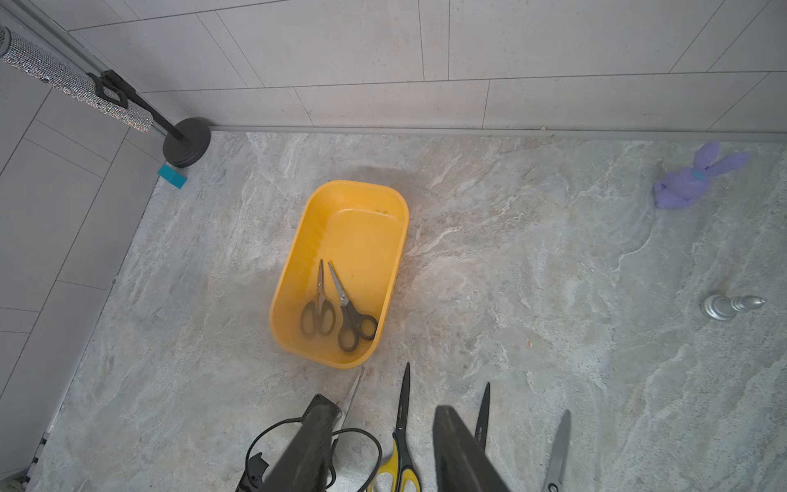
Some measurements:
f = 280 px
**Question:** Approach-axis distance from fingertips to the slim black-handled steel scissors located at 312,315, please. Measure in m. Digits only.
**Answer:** 0.305

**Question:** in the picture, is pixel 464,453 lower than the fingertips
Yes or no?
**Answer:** Yes.

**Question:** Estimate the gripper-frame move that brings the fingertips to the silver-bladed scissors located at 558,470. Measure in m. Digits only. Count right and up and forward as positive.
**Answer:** (0.208, -0.262, 0.126)

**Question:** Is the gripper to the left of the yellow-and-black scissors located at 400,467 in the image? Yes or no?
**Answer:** Yes.

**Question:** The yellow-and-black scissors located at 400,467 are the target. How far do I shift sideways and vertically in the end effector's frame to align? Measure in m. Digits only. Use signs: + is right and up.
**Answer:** (0.023, -0.297)

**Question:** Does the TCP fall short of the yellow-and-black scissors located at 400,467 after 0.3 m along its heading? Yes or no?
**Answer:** No.

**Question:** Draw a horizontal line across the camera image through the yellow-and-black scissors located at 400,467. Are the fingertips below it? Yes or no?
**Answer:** No.

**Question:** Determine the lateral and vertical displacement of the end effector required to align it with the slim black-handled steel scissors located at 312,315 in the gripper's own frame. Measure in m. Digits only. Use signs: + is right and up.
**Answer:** (-0.116, -0.190)

